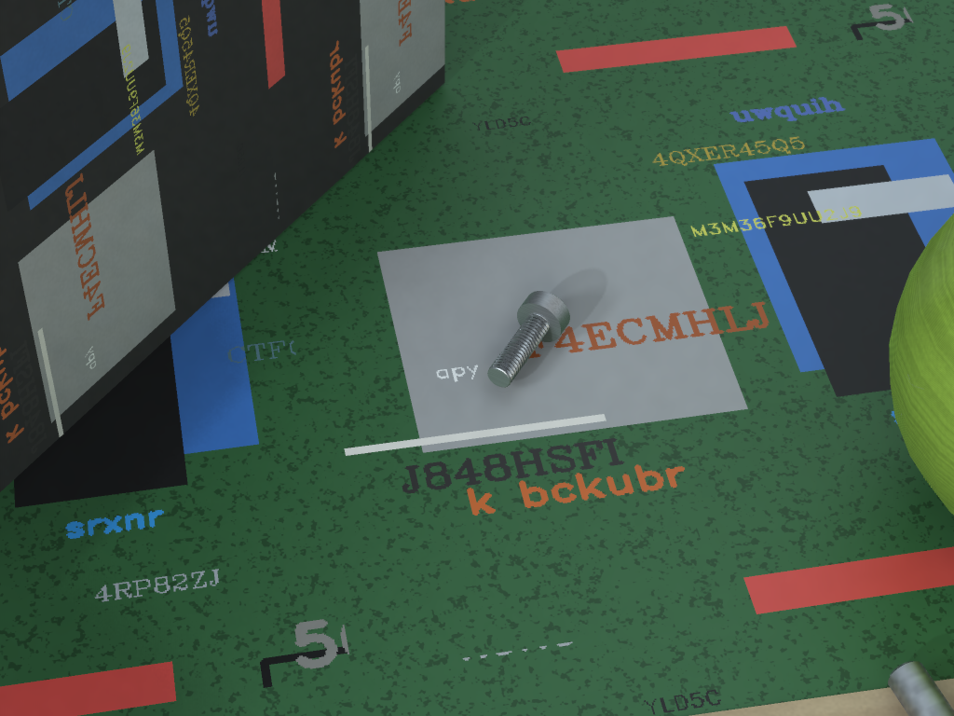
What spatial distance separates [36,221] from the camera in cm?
34.0

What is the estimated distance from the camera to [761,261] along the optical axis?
409 mm

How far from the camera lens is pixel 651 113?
0.442 metres

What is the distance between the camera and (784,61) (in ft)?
1.495

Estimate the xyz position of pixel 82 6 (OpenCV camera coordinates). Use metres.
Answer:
(-0.064, -0.057, 0.327)

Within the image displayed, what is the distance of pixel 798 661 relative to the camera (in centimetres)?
34.0

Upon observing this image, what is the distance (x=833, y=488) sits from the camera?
0.367 meters

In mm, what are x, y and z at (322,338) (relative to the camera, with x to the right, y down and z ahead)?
(-30, -4, 392)

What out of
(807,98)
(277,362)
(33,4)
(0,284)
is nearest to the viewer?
(33,4)

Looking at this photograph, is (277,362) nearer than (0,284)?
No

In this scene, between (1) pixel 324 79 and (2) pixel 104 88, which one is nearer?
(2) pixel 104 88

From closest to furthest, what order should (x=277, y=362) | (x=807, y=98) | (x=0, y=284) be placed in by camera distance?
1. (x=0, y=284)
2. (x=277, y=362)
3. (x=807, y=98)

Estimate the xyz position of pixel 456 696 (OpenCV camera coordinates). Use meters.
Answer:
(-0.003, 0.056, 0.334)

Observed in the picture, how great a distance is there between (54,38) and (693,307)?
5.51 inches

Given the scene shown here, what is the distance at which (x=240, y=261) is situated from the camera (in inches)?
15.86

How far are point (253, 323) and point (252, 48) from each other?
5.4cm

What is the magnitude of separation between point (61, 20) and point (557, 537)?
0.123 metres

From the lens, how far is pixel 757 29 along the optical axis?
464mm

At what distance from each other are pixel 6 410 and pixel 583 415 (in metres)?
0.105

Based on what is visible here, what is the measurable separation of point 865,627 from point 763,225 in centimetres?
10.3

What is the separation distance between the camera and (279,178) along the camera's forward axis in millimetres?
403

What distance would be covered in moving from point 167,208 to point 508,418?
7.4 centimetres

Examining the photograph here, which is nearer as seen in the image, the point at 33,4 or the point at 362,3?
the point at 33,4
